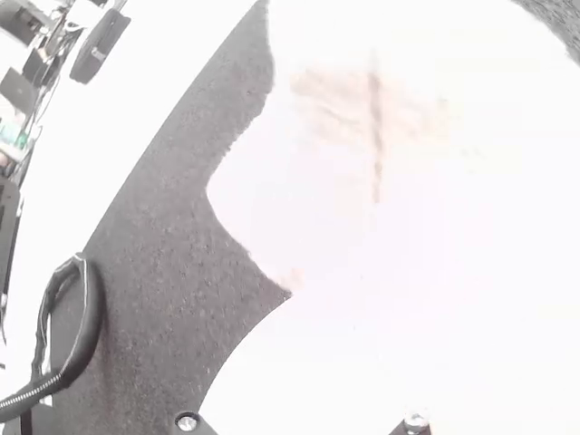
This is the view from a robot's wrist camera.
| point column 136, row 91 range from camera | 0.47 m. |
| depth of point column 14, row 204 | 1.02 m. |
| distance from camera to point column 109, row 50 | 0.76 m. |
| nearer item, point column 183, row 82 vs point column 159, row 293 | Point column 159, row 293. |
